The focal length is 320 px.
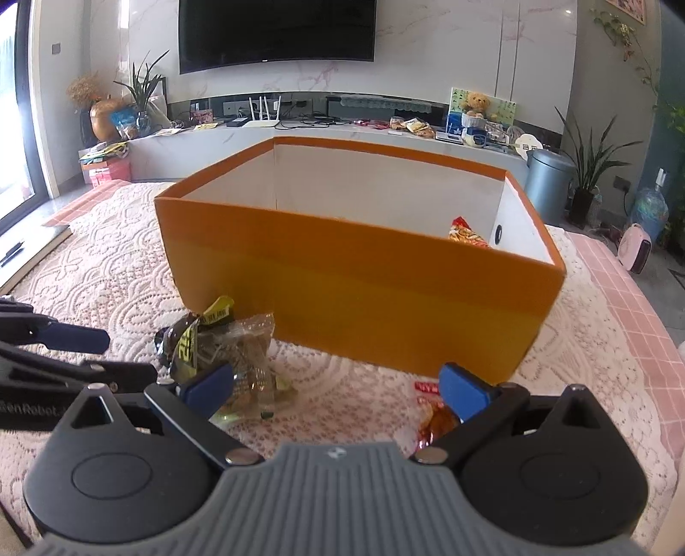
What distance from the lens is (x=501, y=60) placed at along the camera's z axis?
4.087 feet

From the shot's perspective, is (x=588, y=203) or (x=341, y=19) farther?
(x=588, y=203)

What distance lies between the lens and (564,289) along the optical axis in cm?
33.3

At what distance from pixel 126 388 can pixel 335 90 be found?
185.1 cm

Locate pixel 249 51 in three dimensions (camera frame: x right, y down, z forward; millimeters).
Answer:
(-510, -1333, 1371)

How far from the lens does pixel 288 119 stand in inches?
64.83

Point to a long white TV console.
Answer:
(299, 132)

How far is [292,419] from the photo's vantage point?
204 millimetres

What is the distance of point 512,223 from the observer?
27.8 cm

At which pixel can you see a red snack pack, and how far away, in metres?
(436, 412), 0.195 metres

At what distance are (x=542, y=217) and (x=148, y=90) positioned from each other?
247.6 centimetres

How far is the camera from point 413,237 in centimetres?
17.0

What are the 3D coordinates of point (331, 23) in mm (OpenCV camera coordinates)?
(-47, -1368, 1227)

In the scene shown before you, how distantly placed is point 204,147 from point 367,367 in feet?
6.030

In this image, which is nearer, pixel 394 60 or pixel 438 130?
pixel 394 60

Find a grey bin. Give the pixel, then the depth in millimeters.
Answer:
[548,179], 1217 millimeters

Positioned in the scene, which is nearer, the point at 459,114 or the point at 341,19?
the point at 341,19

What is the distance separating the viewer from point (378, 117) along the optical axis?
1.658 m

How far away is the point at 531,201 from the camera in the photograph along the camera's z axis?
1.343 meters

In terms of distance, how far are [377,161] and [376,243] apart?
209 mm
